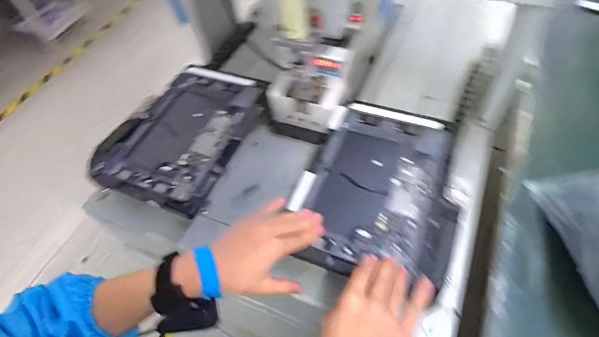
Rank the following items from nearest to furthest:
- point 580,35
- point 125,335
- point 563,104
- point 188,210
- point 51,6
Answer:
point 125,335 < point 188,210 < point 580,35 < point 563,104 < point 51,6

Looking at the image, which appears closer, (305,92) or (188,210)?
(188,210)

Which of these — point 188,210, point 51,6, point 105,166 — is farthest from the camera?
point 51,6

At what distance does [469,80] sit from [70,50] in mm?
1784

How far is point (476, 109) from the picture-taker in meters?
0.658

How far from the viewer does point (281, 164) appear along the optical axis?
0.658 meters

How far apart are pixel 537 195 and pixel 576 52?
919 millimetres

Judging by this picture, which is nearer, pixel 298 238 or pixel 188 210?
pixel 298 238

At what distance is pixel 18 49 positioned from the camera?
5.747ft

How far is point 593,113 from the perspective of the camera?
1187 mm

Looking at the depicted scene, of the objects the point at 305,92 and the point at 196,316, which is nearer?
the point at 196,316

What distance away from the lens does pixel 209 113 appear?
634 mm

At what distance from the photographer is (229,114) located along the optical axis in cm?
62.9

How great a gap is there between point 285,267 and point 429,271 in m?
0.208

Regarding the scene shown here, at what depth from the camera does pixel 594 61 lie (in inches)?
44.99

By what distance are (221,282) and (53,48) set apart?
1.902 m

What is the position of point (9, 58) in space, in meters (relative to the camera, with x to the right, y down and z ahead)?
(-1.392, -0.527, 1.757)

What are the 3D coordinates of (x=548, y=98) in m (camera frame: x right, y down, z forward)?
(0.876, -0.248, 1.289)

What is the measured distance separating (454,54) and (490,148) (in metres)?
0.309

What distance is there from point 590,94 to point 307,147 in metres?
1.067

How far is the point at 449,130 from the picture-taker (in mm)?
561

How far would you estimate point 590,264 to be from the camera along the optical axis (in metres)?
0.428

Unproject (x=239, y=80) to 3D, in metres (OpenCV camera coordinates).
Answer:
(-0.110, -0.161, 0.671)
